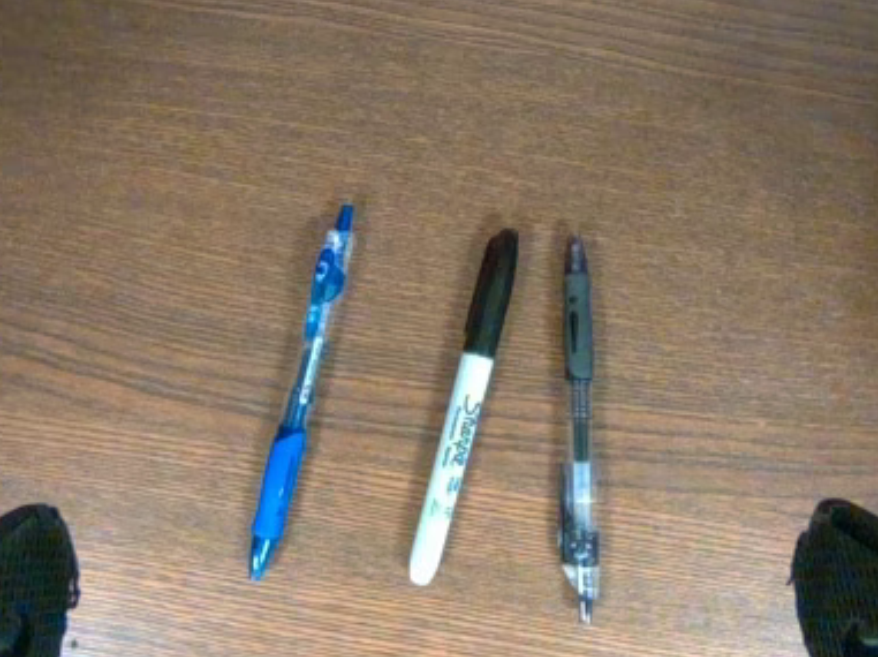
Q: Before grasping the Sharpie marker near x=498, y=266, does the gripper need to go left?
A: No
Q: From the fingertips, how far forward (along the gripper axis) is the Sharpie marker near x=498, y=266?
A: 0.190 meters
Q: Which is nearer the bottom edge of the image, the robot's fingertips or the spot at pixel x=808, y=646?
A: The spot at pixel x=808, y=646
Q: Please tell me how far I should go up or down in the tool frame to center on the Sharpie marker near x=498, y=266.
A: Down by 0.050 meters
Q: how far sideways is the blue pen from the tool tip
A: Left by 0.058 meters
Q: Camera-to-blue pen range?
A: 0.277 meters
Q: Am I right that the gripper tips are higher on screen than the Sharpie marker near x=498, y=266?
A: No
